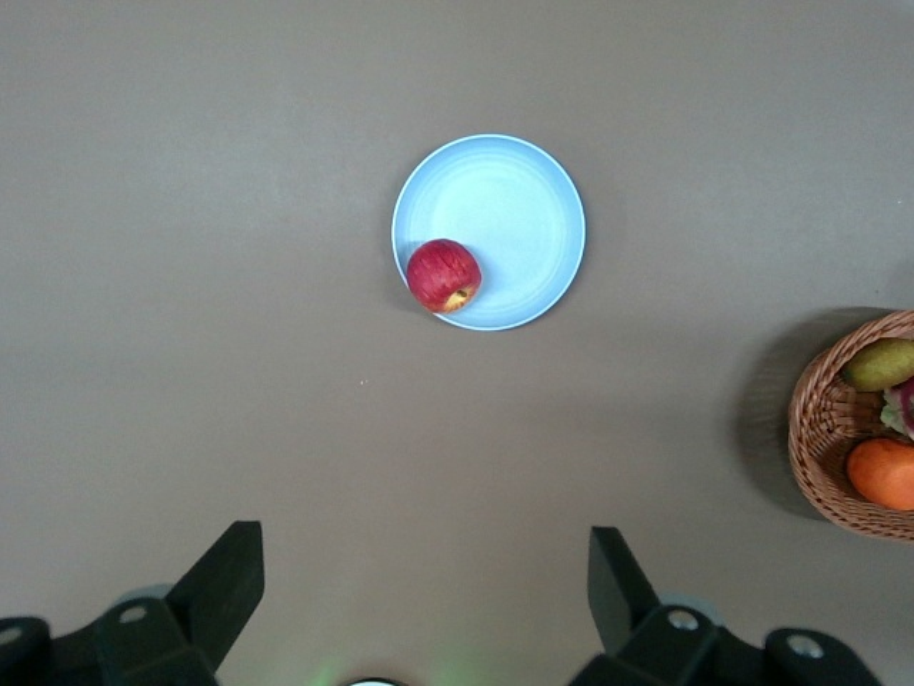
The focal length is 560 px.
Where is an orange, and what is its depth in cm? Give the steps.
Pixel: (880, 463)
Edges: (880, 439), (880, 503)
Span in pixels = 503 - 439 = 64 px
Actual span ~ 6.5 cm
Depth = focal length * actual span / span in pixels = 560 * 6.5 / 64 = 56.9 cm
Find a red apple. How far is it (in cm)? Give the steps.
Pixel: (443, 270)
Edges: (417, 250), (467, 300)
Span in pixels = sqrt((467 - 417)**2 + (300 - 250)**2) = 71 px
Actual span ~ 7.0 cm
Depth = focal length * actual span / span in pixels = 560 * 7.0 / 71 = 55.2 cm
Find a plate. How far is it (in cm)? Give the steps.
Pixel: (493, 193)
Edges: (488, 135), (488, 329)
Span in pixels = 329 - 135 = 194 px
Actual span ~ 20.0 cm
Depth = focal length * actual span / span in pixels = 560 * 20.0 / 194 = 57.7 cm
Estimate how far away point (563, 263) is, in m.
0.582
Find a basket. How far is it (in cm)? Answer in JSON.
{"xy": [833, 418], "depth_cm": 60.1}
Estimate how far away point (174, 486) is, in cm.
66.4
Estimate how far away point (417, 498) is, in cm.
65.5
